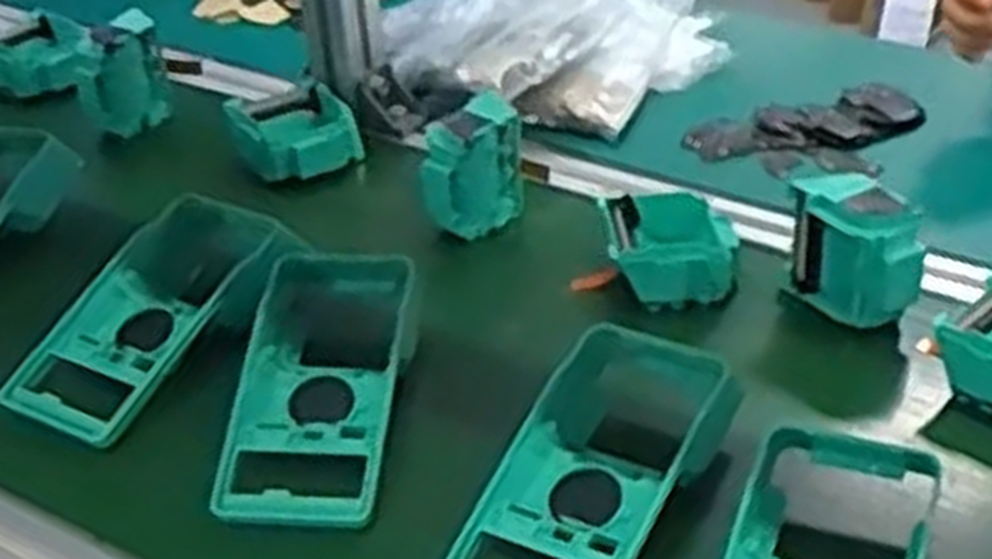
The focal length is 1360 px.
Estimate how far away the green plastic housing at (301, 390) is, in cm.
72.1
